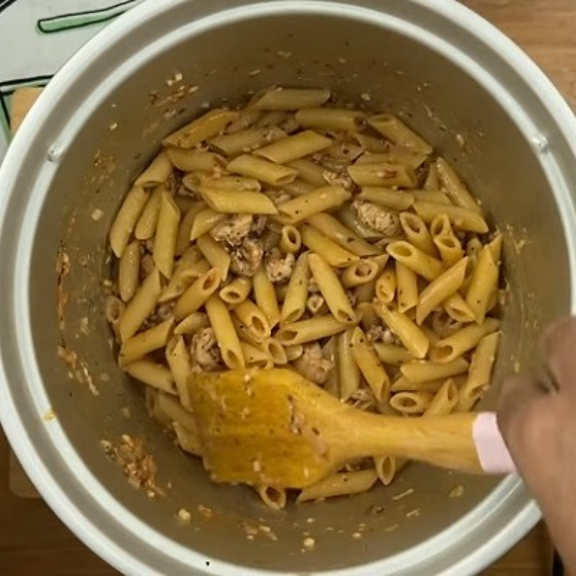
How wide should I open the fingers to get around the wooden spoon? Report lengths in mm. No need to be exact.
48 millimeters
